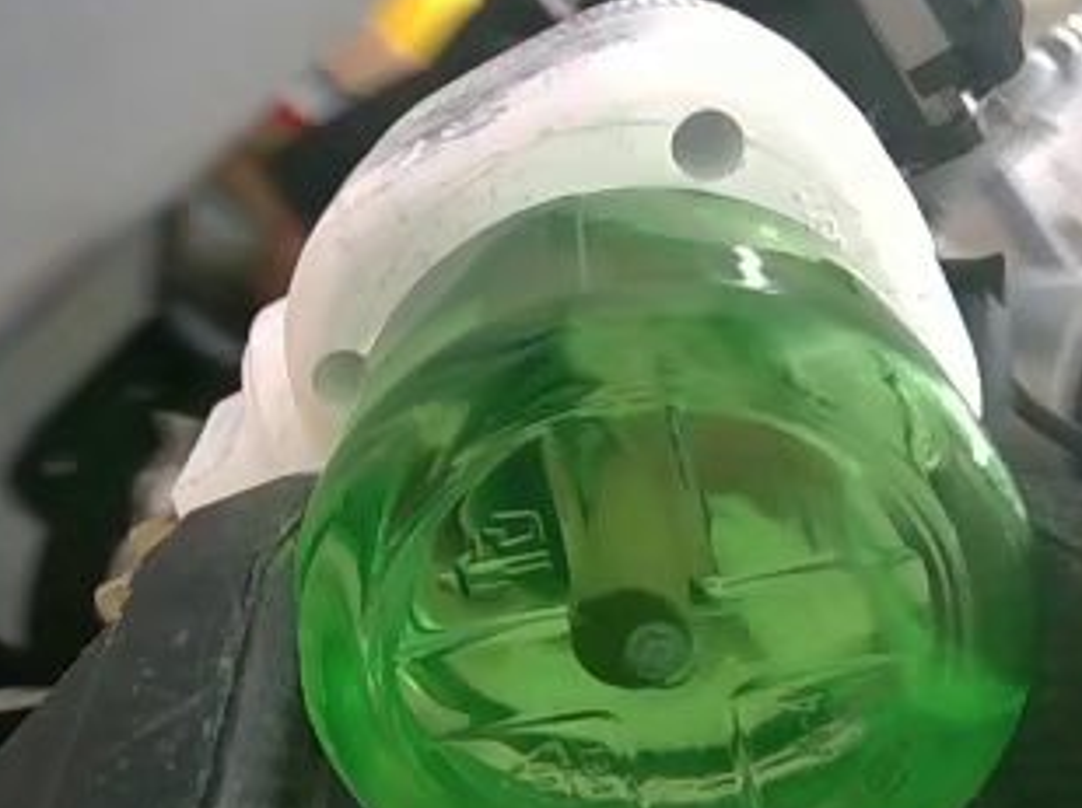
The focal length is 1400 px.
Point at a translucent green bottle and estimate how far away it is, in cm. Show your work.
Position in the image: (670, 599)
Opposite edges: (302, 561), (1024, 561)
Apparent size = 1024 − 302 = 722 px
Real size ≈ 4.0 cm
Depth = focal length × real size / apparent size = 1400 × 4.0 / 722 = 7.8 cm
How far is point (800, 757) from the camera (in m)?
0.082
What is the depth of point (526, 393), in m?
0.077
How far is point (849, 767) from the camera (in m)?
0.082
